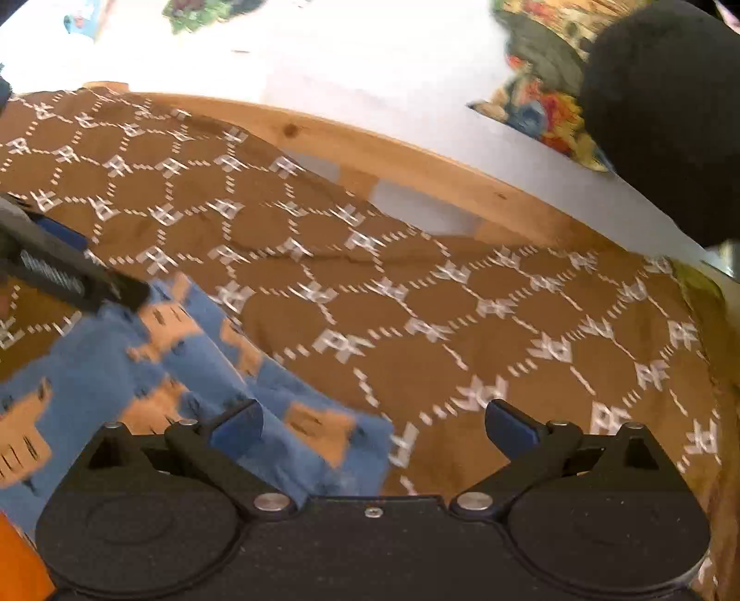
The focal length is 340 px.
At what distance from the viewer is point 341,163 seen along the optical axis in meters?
0.415

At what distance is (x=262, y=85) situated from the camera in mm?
433

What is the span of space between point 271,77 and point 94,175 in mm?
310

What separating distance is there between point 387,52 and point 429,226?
0.909 feet

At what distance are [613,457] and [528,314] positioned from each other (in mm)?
236

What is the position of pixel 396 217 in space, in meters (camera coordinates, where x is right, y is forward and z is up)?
(0.026, 0.437, 0.128)

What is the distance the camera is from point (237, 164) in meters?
0.373

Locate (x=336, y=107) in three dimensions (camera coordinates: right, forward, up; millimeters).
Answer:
(-58, 441, 308)

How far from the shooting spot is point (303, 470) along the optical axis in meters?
0.156

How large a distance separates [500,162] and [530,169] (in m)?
0.048

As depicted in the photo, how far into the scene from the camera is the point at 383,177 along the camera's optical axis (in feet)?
1.367

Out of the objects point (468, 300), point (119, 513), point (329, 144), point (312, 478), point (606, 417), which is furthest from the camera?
point (329, 144)

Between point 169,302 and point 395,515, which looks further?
point 169,302

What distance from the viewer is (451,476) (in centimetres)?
18.4

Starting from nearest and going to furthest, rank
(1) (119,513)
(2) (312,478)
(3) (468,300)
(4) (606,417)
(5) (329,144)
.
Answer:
(1) (119,513) < (2) (312,478) < (4) (606,417) < (3) (468,300) < (5) (329,144)

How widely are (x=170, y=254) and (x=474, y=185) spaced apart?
0.358 meters

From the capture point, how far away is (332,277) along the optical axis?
12.58 inches

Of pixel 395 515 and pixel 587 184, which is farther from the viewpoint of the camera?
pixel 587 184

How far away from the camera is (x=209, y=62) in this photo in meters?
0.418

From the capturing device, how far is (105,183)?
0.277 meters

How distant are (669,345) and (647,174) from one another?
0.514ft

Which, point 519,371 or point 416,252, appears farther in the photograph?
point 416,252

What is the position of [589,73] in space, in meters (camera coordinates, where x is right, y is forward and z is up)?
(0.204, 0.219, 0.232)
